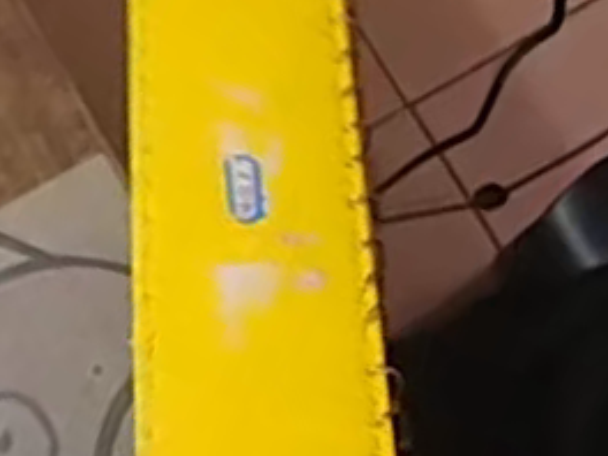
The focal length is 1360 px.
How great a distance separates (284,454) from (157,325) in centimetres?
6.0

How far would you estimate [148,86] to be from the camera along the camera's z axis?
497 mm

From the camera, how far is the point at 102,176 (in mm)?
489

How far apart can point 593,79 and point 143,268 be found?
88.3 cm

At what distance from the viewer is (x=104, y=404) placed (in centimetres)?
47.5

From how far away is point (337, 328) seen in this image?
45.1 centimetres

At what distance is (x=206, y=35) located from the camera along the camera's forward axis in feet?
1.662

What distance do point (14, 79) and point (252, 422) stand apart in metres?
0.159

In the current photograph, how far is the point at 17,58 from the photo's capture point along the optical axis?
49.7cm

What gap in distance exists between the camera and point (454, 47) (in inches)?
46.28

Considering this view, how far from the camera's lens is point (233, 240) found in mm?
464

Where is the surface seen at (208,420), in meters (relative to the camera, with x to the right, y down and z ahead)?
(-0.030, 0.061, 0.432)

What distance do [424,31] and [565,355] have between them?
2.172 ft

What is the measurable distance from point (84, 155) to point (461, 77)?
0.725 meters

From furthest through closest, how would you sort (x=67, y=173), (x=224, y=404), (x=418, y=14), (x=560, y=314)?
(x=418, y=14) → (x=560, y=314) → (x=67, y=173) → (x=224, y=404)

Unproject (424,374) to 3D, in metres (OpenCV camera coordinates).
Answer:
(0.052, 0.063, 0.586)

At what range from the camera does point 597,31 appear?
126.1 cm

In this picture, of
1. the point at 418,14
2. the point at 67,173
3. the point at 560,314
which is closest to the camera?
the point at 67,173

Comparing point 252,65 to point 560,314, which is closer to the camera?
point 252,65

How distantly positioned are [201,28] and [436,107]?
2.265ft

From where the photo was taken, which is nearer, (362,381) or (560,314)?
(362,381)

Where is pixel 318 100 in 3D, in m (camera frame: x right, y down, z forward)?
(0.006, -0.047, 0.502)
